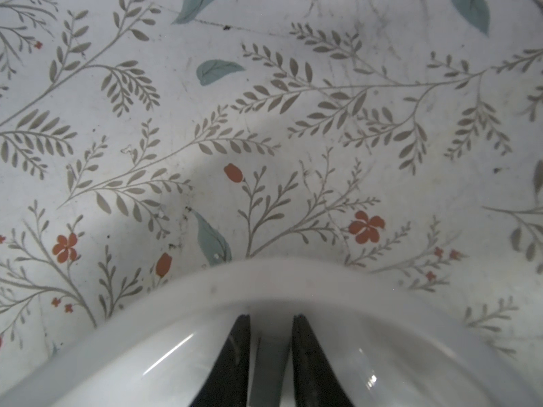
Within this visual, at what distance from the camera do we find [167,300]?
0.103 meters

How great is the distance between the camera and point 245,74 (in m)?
0.109

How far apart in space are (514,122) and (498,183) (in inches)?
1.07

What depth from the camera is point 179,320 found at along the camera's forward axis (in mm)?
102

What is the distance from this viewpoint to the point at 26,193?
11.1 cm

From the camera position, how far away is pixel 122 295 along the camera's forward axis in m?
0.105

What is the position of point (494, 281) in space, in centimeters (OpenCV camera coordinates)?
(9.5, 3.1, 9.8)

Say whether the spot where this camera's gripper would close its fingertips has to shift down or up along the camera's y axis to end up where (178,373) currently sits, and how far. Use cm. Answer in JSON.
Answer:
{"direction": "down", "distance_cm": 2.0}

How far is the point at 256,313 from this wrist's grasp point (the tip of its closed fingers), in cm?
0.8

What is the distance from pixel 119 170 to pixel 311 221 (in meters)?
0.094

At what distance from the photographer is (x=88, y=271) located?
0.107m

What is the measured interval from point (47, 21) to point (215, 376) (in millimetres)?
175

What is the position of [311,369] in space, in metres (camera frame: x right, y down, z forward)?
(0.011, 0.044, 0.066)

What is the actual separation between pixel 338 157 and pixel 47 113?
0.474ft

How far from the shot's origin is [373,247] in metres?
0.101

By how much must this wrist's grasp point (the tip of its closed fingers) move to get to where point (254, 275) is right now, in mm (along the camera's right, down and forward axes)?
(-7, -18, 7)

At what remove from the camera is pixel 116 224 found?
108 mm

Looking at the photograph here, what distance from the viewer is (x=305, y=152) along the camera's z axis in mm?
106

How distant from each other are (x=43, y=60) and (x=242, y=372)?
0.165 m

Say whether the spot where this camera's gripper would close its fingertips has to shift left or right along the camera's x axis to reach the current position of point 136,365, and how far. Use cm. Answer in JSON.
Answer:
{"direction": "left", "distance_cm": 5.7}

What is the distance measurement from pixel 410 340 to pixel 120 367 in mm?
124

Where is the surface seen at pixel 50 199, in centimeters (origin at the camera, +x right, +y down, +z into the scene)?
(-10.6, -0.2, 11.0)
